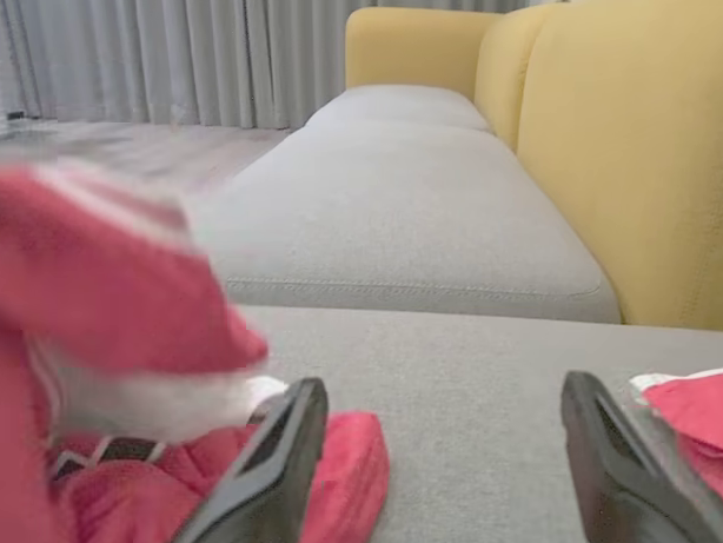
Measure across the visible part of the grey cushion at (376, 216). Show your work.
True size ≈ 50.5 cm
Endpoints: (199, 207), (569, 226)
Size in pixels = √((569 − 199)² + (226 − 207)²) = 370 px
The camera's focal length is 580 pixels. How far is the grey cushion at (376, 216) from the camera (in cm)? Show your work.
Distance = focal length × true size / size in pixels = 580 × 50.5 / 370 = 79.2 cm
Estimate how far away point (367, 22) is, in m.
2.587
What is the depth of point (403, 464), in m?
0.281
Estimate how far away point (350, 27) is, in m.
2.629
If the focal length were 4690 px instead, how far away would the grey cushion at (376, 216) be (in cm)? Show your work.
Distance = focal length × true size / size in pixels = 4690 × 50.5 / 370 = 640.1 cm
